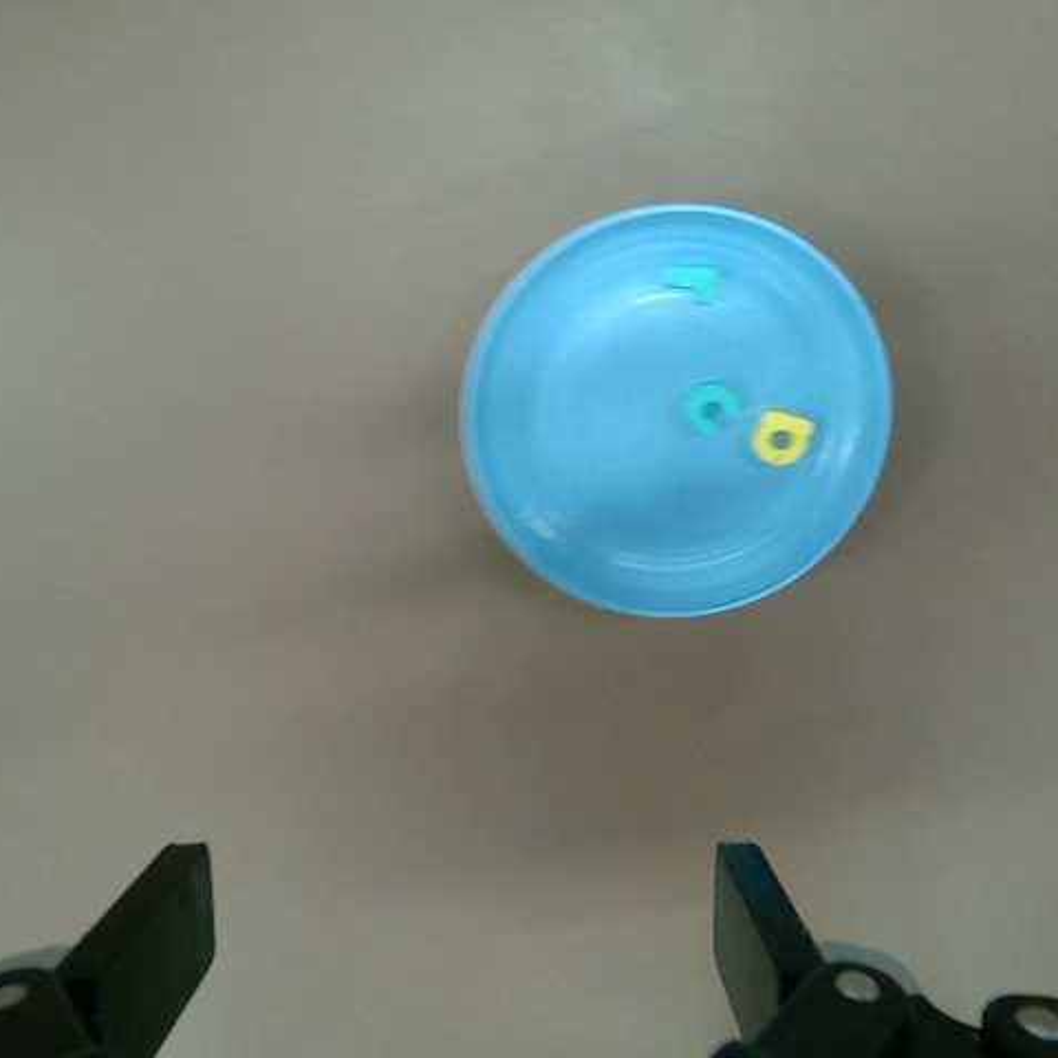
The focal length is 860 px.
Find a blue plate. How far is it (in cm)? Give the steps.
Pixel: (677, 406)
Endpoints: (461, 411), (889, 411)
Span in pixels = 889 - 461 = 428 px
Actual span ≈ 19.6 cm
Distance = focal length · actual span / span in pixels = 860 · 19.6 / 428 = 39.4 cm
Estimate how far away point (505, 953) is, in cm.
55.7
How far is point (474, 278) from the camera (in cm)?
40.8
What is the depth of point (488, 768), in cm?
50.7
